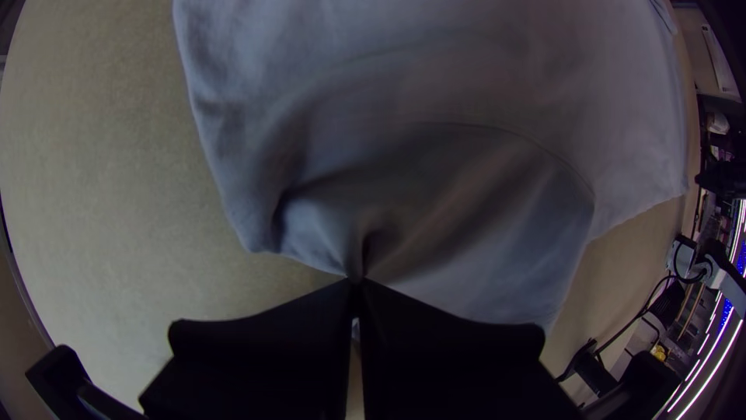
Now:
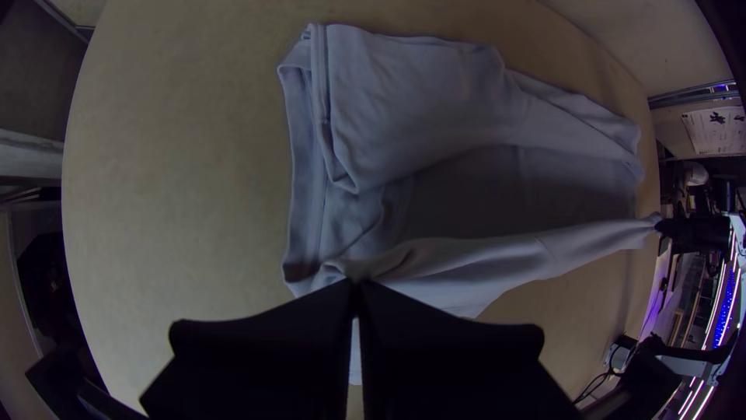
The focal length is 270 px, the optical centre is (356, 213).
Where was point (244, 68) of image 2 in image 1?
out of view
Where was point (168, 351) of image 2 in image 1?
[39, 158]
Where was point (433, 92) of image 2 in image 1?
out of view
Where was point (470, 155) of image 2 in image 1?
out of view
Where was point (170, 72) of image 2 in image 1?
out of view
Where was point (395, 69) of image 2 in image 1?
out of view
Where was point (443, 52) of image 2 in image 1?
out of view
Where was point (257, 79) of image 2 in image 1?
out of view
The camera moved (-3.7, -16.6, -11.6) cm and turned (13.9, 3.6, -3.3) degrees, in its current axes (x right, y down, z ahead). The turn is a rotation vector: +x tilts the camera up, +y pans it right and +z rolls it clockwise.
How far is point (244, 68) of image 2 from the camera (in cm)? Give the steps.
Match in image 1: out of view, so can't triangulate
Estimated depth ≈ 19.3 cm
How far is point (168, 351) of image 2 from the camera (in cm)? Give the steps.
Match in image 1: (39, 158)
Lens distortion: too large to triangulate
Estimated depth ≈ 18.6 cm
